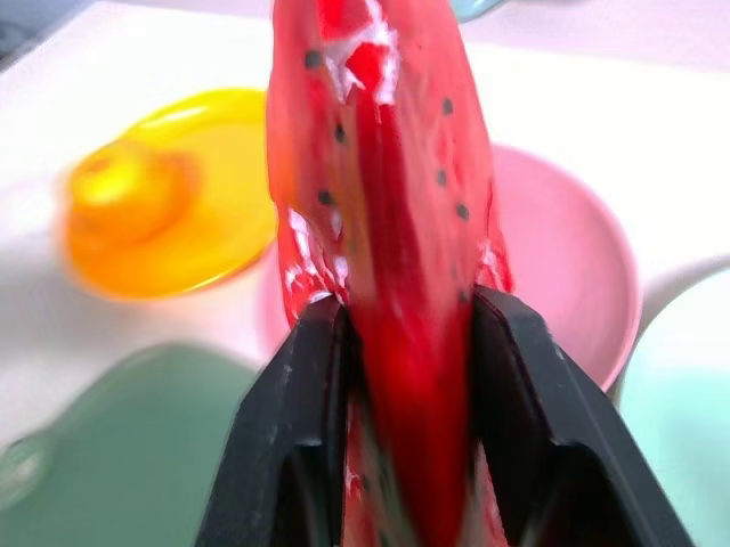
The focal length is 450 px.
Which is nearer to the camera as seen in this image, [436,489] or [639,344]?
[436,489]

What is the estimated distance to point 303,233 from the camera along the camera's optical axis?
83 mm

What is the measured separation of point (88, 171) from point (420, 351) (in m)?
0.310

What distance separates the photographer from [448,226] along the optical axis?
0.073 m

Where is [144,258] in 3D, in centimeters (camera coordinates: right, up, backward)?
(-15.1, 1.0, -31.4)

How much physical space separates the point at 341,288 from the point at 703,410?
8.34 inches

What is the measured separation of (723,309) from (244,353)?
252mm

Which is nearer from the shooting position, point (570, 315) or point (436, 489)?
point (436, 489)

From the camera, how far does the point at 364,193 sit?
0.066 m

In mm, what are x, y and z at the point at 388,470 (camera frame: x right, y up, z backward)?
(5, -32, -73)

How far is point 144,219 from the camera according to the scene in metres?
0.307

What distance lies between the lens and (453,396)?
7.1cm

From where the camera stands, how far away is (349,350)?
0.072 m

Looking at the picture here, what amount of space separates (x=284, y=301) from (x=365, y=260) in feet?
0.140

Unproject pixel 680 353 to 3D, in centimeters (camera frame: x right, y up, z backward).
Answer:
(15.4, -3.9, -21.2)

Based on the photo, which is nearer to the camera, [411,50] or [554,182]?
[411,50]

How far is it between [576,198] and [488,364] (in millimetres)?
216

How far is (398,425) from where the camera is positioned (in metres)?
0.070

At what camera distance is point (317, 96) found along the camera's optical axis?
2.68 inches

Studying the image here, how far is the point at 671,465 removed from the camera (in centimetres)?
19.2

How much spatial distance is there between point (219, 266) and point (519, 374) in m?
0.260
